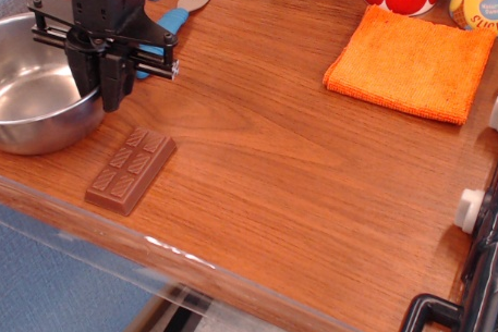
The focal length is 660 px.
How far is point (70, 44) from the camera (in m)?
0.427
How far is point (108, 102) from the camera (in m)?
0.450
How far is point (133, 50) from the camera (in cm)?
43.2
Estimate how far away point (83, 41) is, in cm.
43.1
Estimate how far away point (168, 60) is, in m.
0.423
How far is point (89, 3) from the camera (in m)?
0.402
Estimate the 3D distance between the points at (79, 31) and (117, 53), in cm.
3.2
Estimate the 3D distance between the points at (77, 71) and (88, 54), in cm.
1.6
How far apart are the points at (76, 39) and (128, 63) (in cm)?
3.6
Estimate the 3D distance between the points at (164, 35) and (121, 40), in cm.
3.1
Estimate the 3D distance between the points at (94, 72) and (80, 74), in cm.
1.2
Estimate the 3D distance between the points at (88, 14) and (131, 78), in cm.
6.5
